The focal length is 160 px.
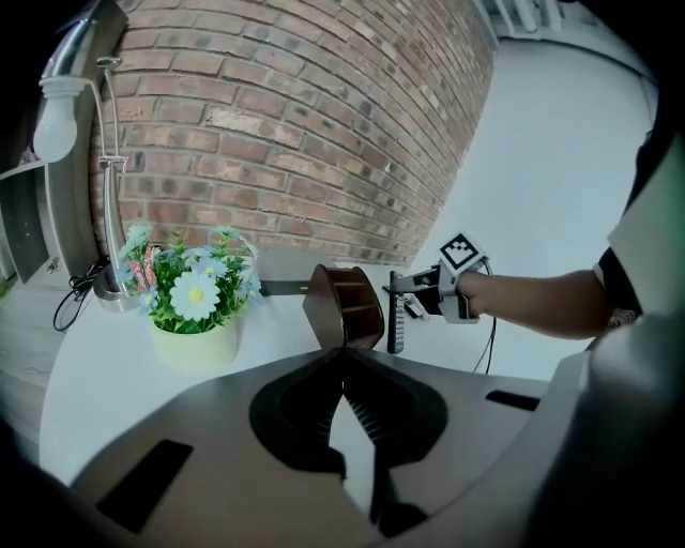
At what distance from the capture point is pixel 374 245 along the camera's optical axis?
0.71 m

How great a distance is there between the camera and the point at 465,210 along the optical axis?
2.400 feet

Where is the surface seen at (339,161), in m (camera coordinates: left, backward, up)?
(0.004, -0.423, 0.332)

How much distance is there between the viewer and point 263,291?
13.22 inches

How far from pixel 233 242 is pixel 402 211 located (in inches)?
26.49

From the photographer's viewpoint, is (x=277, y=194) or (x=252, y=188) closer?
(x=252, y=188)

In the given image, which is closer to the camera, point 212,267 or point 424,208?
point 212,267

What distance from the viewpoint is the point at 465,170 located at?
69.9 centimetres

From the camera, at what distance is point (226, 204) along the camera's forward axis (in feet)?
1.13

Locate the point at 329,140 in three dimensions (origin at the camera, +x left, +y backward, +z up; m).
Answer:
(0.033, -0.372, 0.365)

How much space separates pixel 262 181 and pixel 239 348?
0.38 m

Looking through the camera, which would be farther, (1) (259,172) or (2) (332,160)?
(2) (332,160)

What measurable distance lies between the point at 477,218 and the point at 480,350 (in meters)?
0.65

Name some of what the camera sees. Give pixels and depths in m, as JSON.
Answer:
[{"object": "remote", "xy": [396, 313], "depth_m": 0.334}]

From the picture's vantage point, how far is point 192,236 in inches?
13.07

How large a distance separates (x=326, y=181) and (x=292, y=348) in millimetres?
448

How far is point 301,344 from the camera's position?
284 mm

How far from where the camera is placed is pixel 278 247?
1.544 feet
